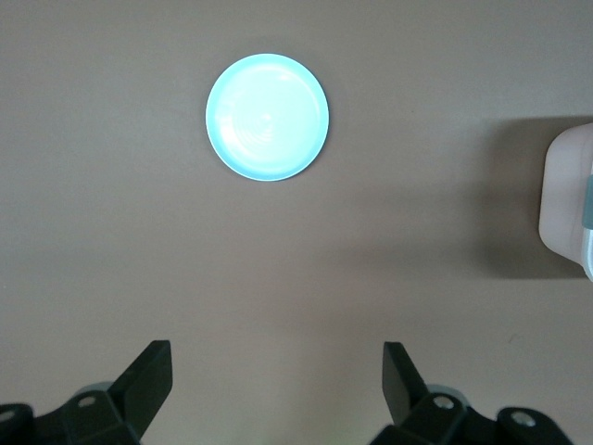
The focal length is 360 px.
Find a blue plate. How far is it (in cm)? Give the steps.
Pixel: (266, 108)
Edge pixels: (267, 54), (267, 180)
Apparent span = 180 - 54 = 126 px
True span ≈ 18.4 cm
Distance from the camera = focal length × true span / apparent span = 360 × 18.4 / 126 = 52.6 cm
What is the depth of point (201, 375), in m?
0.644
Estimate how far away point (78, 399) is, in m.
0.104
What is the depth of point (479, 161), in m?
0.561
